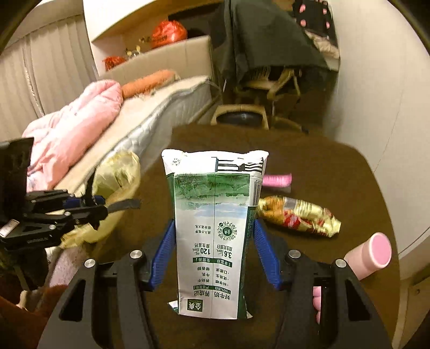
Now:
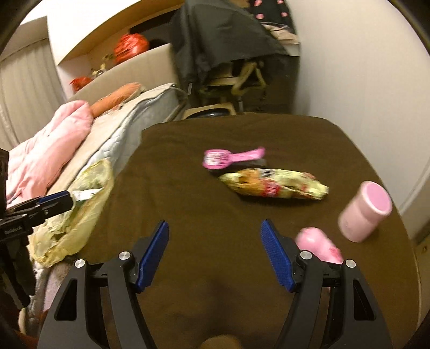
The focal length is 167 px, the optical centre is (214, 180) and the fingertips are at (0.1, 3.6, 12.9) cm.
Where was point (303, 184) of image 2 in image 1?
[319, 219]
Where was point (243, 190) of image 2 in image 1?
[266, 218]
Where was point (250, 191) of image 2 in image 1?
[272, 219]
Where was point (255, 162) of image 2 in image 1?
[282, 188]
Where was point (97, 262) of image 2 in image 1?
[107, 261]
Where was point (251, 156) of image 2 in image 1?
[279, 181]
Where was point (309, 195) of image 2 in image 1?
[322, 232]
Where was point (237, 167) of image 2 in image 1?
[264, 191]
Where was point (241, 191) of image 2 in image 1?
[264, 218]
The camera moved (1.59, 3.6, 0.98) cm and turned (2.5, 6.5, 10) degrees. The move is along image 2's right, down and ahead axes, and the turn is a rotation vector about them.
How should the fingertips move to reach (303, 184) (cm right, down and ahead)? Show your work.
Match in image 1: (319, 219)
Lens distortion: too large to triangulate
Depth by eye ≈ 20.0 cm
Right of the camera ≈ 11.8 cm
Down from the camera ≈ 0.5 cm
Offset = (right, down, depth) - fingertips = (11.8, 0.5, 20.0) - (0.1, 3.6, 12.9) = (11.7, -3.1, 7.1) cm
Is that point where the fingertips would close? no
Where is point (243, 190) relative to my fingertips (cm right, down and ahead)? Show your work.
Match in image 1: (266, 218)
Lens distortion: small
Without the rotation = (266, 218) rotated by (-2.5, -6.5, -10) degrees = (253, 217)
Parallax in y = 217 - 190 = 27 px
Pixels from centre = 217 - 180 = 37 px
Depth = (focal length · move down - pixels from centre · move ahead) / parallax = (167 · 3.6 - 37 · 0.98) / 27 = (601.2 - 36.26) / 27 = 564.94 / 27 = 20.9 cm
Right of the camera = (x - centre x) · depth / focal length = (243 - 214) · 20.9 / 167 = 3.6 cm
Down from the camera = (y - centre y) · depth / focal length = (190 - 180) · 20.9 / 167 = 1.3 cm
Offset = (right, down, depth) - fingertips = (3.6, 1.3, 20.9) - (0.1, 3.6, 12.9) = (3.5, -2.3, 8.0) cm
Is that point where the fingertips would close? no
